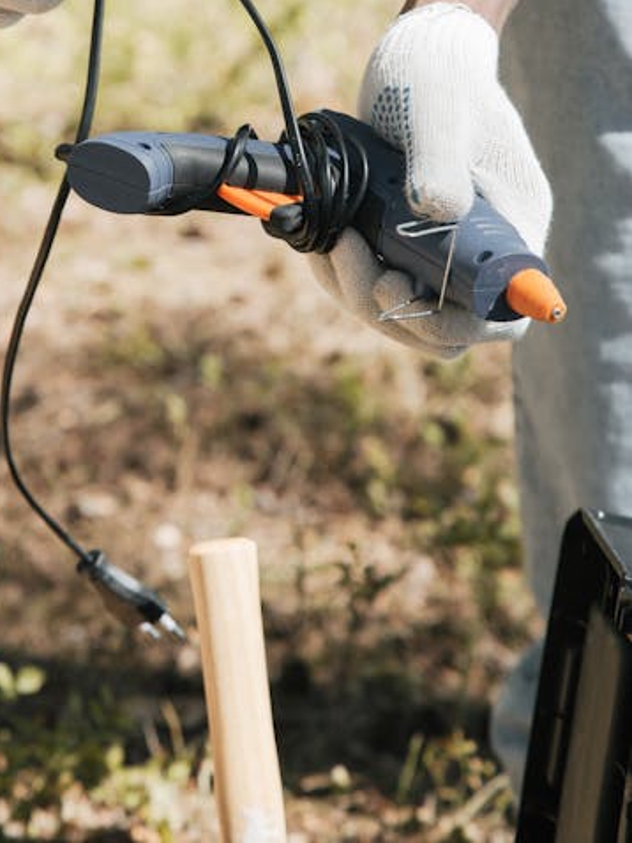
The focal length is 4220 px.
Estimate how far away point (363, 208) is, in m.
1.719
